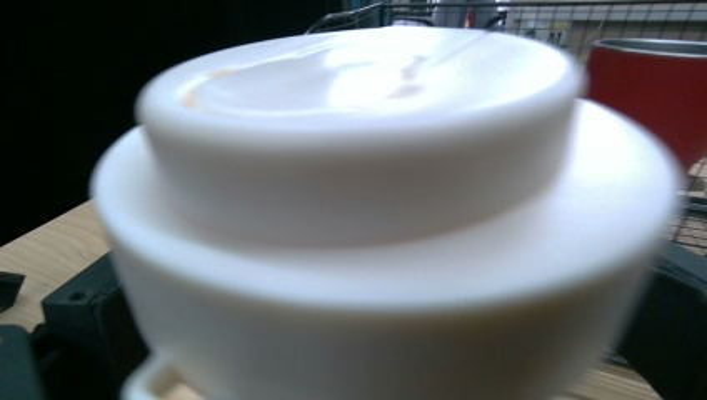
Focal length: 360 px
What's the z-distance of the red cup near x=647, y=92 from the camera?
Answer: 209 mm
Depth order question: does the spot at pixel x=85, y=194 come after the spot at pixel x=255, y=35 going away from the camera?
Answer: No
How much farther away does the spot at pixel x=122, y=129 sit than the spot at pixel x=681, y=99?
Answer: 906 mm
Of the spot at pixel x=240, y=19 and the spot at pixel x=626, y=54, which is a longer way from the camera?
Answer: The spot at pixel x=240, y=19
